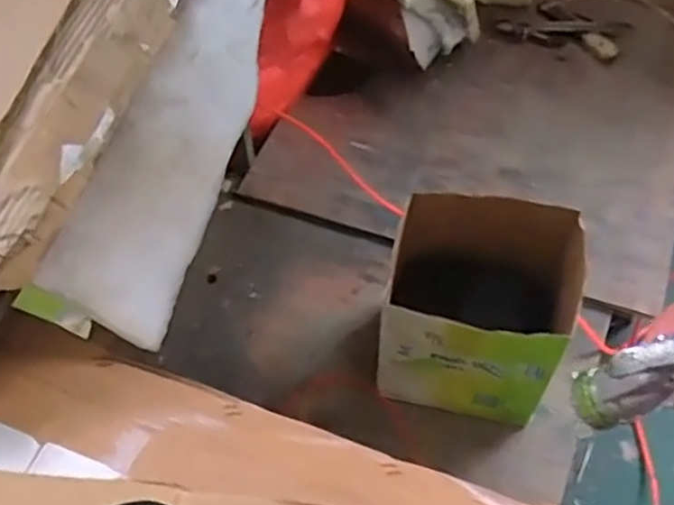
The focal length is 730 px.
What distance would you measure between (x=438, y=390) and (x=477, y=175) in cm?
46.9

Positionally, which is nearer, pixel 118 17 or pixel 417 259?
pixel 118 17

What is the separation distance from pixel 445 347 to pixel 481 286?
0.197 m

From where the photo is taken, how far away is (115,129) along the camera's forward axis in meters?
0.586

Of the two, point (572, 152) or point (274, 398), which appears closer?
point (274, 398)

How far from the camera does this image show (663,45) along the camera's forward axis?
1552mm

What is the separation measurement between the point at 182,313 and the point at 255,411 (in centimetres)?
66.2

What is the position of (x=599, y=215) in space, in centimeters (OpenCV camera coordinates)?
(47.2, -6.6, 131.3)

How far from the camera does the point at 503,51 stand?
151.7 cm

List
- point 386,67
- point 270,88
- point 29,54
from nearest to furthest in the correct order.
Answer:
point 29,54
point 270,88
point 386,67

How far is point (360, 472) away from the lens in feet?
1.761

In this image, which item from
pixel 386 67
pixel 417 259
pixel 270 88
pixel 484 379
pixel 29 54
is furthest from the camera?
pixel 386 67

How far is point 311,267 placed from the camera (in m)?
1.302

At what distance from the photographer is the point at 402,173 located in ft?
4.531

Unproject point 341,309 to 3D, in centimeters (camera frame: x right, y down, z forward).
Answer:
(0.8, 10.0, 127.4)

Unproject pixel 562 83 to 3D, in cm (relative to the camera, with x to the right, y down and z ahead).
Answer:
(45.7, -34.3, 148.4)

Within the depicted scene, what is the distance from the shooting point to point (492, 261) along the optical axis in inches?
43.41

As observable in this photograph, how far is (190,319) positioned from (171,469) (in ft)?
2.368

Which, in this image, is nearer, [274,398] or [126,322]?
[126,322]

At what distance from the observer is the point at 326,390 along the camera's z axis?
115.0 centimetres

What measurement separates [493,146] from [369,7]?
1.184 feet

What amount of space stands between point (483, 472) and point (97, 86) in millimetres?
859

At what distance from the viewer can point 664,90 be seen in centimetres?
147.1
